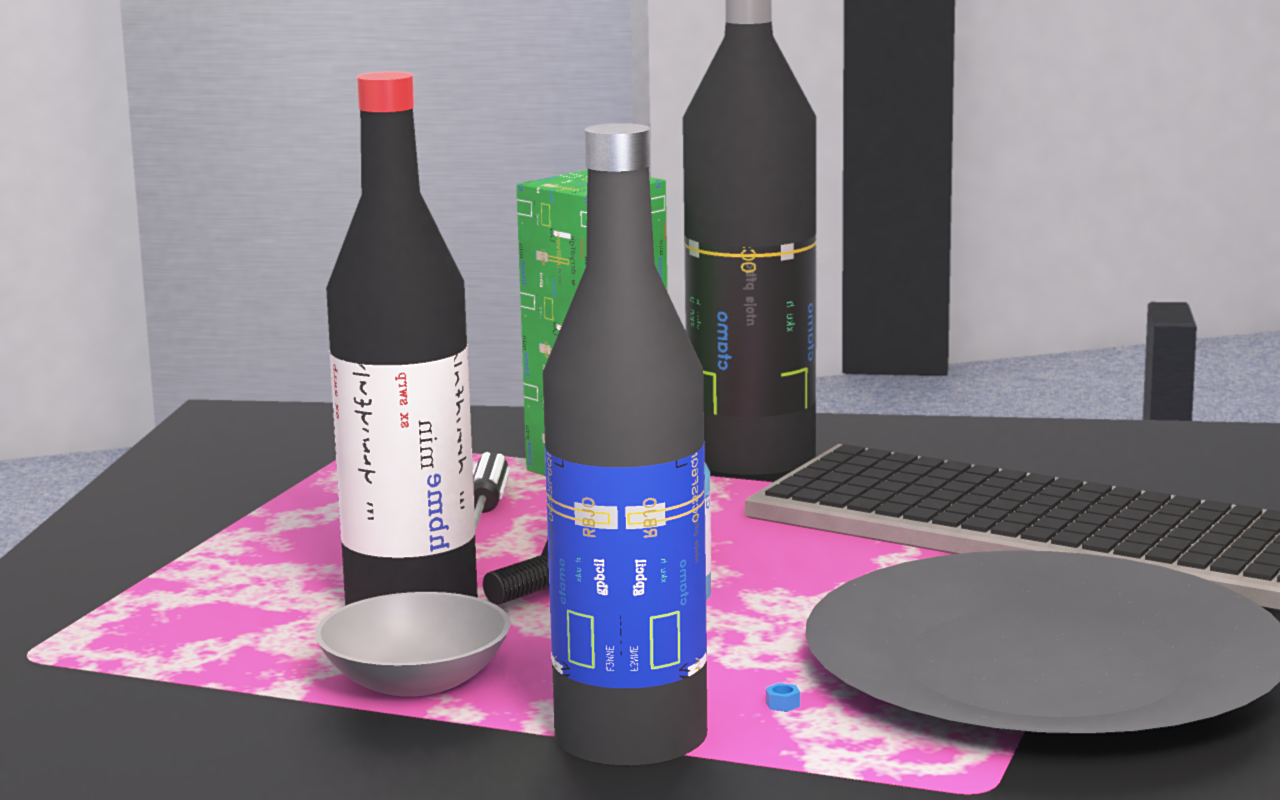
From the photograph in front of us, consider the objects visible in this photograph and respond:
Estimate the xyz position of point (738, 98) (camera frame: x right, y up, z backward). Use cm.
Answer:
(6.3, 19.3, -146.1)

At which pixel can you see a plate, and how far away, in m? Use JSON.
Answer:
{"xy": [1047, 641], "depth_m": 1.222}

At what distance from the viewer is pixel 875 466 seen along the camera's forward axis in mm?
1476

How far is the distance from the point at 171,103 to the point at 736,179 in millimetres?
1924

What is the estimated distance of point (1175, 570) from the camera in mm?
1276

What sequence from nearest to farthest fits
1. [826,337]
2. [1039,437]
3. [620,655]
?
[620,655], [1039,437], [826,337]

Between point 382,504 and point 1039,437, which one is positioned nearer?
point 382,504

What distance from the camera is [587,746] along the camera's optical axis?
43.24 inches

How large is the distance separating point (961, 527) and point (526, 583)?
270mm

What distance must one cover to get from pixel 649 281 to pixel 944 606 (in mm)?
316

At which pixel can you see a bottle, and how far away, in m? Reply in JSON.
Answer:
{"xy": [752, 250], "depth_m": 1.479}

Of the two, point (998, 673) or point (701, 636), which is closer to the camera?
point (701, 636)

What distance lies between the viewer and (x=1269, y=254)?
4.75 m

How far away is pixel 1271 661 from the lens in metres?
1.16

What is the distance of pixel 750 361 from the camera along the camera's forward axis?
59.03 inches

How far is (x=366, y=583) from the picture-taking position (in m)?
1.27

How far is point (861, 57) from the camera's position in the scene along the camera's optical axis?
14.317 feet

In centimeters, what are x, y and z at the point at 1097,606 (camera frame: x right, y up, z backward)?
(25.3, -11.4, -126.2)

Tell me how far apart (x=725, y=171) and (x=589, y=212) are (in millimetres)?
428
